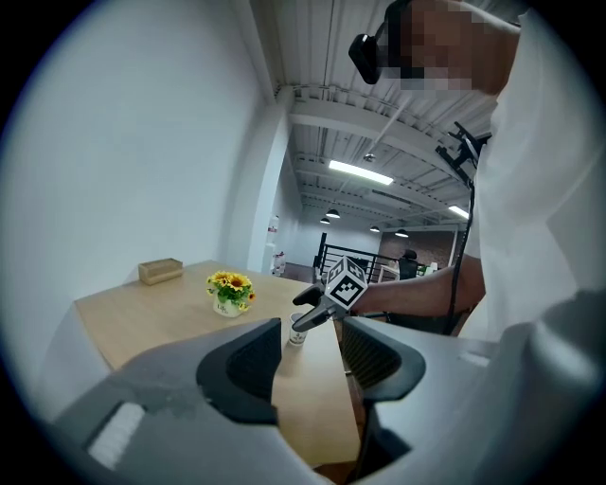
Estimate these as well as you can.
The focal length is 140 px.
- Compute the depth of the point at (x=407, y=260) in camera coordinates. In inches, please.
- 97.0 inches
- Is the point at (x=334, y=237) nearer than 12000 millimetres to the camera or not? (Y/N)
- Y
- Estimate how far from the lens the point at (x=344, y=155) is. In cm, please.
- 278.7 centimetres
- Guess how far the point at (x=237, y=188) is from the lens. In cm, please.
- 133.9 centimetres
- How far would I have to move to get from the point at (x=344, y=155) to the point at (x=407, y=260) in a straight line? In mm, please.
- 2571 millimetres
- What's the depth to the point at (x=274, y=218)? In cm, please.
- 222.4 centimetres
